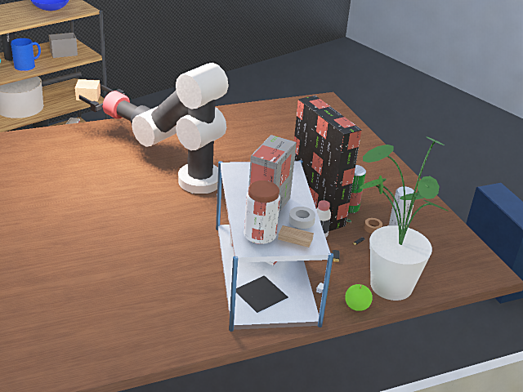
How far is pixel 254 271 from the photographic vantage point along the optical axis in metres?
1.786

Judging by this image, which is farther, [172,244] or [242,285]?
[172,244]

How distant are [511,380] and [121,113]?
1.334 metres

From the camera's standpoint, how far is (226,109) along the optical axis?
2.503 m

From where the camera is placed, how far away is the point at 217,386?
2.682 metres

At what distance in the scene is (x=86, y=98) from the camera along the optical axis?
223.8cm

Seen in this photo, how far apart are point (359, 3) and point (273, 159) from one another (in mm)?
4128

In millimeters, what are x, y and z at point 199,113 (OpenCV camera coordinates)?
(-167, -222, 1950)

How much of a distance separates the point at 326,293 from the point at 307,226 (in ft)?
0.506

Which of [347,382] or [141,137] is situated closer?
[141,137]

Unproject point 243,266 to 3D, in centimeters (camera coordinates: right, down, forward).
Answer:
(-4.6, 17.6, 179.8)

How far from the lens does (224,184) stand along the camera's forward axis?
1738mm

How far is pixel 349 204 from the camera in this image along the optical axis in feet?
6.631

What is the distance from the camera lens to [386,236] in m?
1.743

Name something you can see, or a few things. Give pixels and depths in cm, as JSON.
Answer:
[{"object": "tile", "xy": [261, 293], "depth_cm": 171.8}]

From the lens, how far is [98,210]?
1.975 meters

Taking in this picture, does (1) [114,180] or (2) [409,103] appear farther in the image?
(2) [409,103]

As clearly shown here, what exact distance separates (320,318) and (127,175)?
0.792 metres
